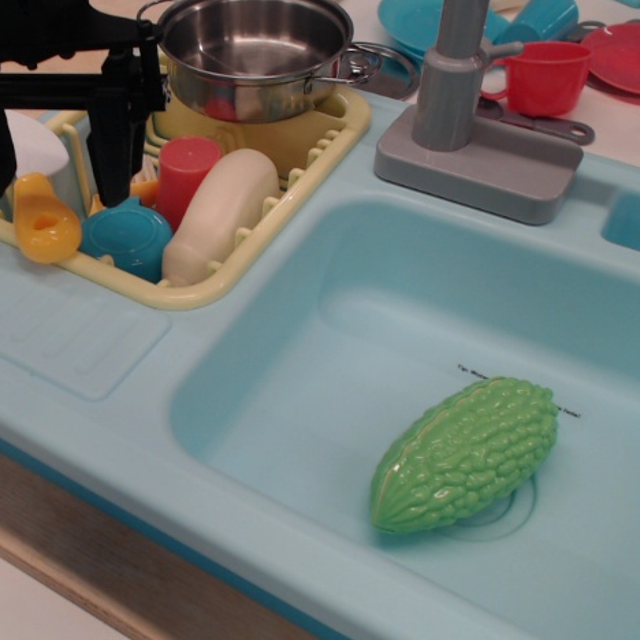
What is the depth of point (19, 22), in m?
0.282
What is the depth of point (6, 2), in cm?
27.8
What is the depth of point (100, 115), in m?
0.295
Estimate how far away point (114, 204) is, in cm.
32.3
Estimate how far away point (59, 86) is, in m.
0.302
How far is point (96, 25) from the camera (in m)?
0.294
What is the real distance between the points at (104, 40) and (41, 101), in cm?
3.9
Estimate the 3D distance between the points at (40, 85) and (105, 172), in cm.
3.9
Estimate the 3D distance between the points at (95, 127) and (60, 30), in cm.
3.5
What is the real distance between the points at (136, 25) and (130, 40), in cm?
1.2
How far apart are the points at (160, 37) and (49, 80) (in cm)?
4.8
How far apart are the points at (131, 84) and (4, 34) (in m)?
0.046
